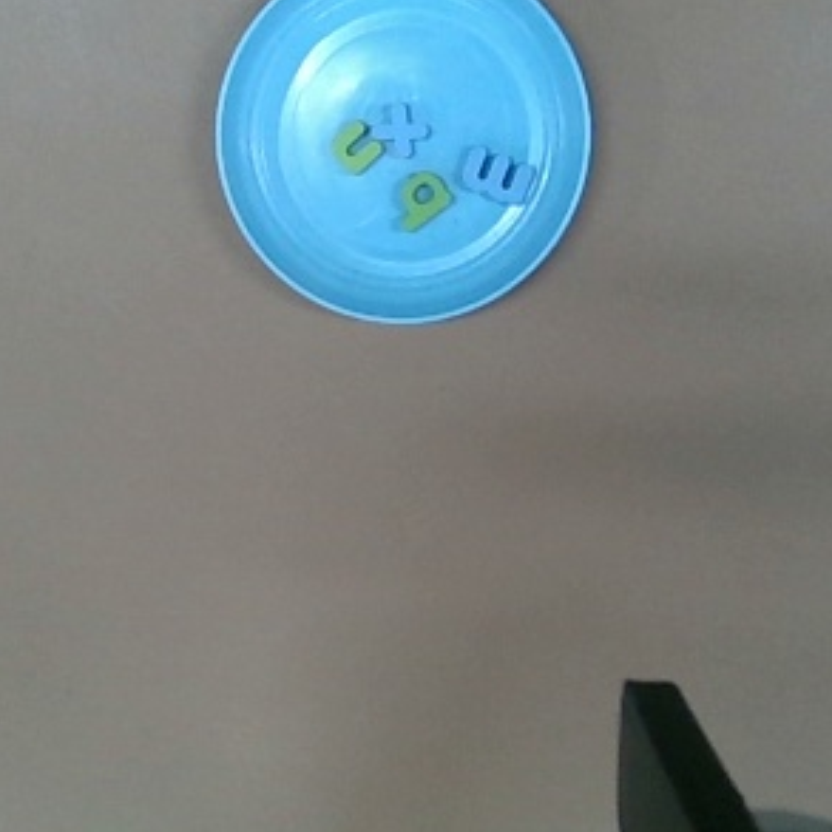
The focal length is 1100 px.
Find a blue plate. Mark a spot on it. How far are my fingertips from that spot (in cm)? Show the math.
Where the fingertips would meet: at (294, 743), depth: about 16.4 cm
Blue plate: at (401, 115), depth: about 60.4 cm
Forward = object depth - fingertip depth = 60.4 - 16.4 = 44.0 cm
Right of the fingertips: about 3.1 cm
Down from the fingertips: about -17.9 cm
Straight-line distance = sqrt(forward^2 + right^2 + down^2) = sqrt(44.0^2 + 3.1^2 + (-17.9)^2) = 47.6 cm
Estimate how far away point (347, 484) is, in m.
0.648
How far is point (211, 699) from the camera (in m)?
0.676
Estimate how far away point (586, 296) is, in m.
0.622
